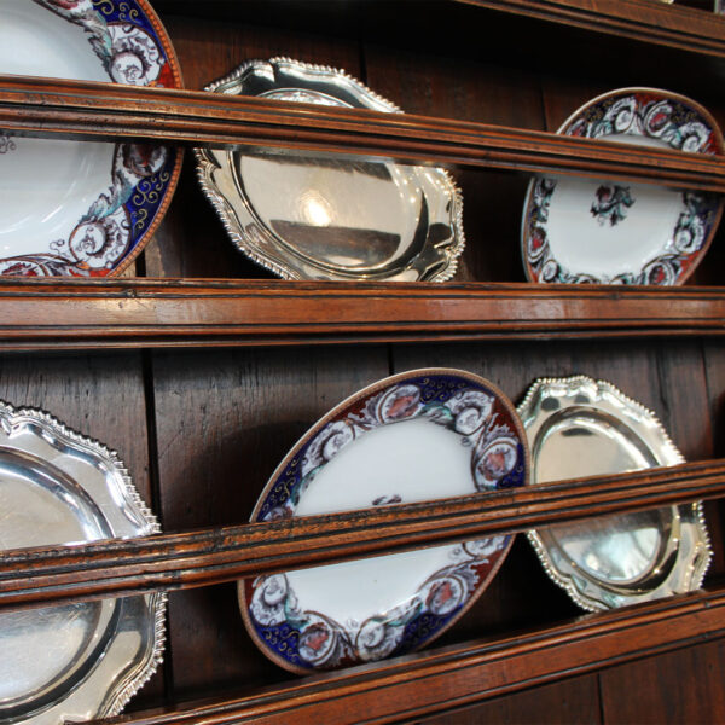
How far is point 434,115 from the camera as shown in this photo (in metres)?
0.67

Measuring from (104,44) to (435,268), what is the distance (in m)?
0.28

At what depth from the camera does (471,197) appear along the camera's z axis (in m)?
0.67

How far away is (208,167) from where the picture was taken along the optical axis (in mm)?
513

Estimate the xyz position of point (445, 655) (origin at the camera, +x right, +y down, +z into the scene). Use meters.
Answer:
(0.06, 0.20, 0.50)

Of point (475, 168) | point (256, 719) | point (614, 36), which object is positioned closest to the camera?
point (256, 719)

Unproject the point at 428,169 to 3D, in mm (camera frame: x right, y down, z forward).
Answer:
(55, -160, 621)

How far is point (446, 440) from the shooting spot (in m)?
0.55

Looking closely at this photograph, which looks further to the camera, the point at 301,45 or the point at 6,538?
the point at 301,45

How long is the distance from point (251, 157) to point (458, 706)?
1.35ft

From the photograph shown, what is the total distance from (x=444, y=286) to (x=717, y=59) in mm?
433

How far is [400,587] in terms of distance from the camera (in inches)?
21.9

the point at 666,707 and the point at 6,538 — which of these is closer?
the point at 6,538

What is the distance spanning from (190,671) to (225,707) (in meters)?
0.09

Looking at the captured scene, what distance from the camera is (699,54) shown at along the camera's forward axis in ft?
2.34

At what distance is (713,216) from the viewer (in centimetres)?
71

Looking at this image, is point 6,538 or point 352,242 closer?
point 6,538

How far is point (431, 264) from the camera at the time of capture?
0.59 meters

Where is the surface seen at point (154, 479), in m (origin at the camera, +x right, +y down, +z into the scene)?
(-0.14, 0.08, 0.52)

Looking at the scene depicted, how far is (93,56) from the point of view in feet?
1.60

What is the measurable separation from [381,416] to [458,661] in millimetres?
173

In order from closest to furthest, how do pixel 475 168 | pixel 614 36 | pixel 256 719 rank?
pixel 256 719 < pixel 475 168 < pixel 614 36

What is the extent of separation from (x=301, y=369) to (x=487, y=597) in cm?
25
